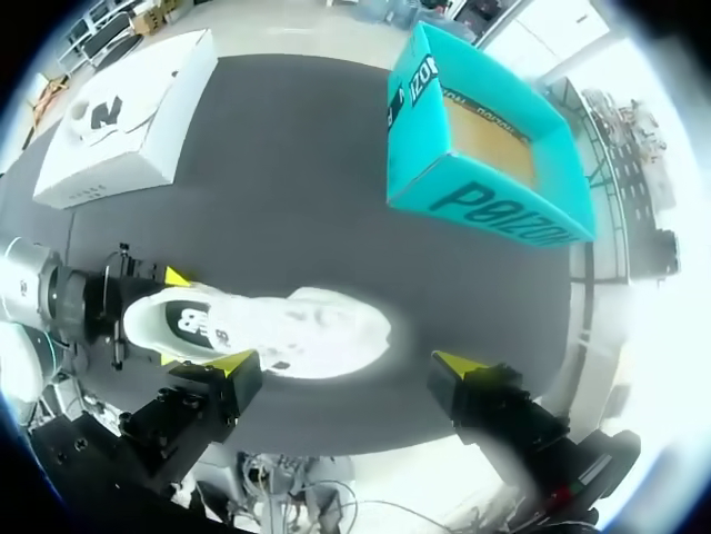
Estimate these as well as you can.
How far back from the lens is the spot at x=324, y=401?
approximately 29.1 cm
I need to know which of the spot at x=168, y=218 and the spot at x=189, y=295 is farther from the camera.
the spot at x=168, y=218
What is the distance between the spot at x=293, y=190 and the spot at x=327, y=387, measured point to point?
approximately 26.9 cm
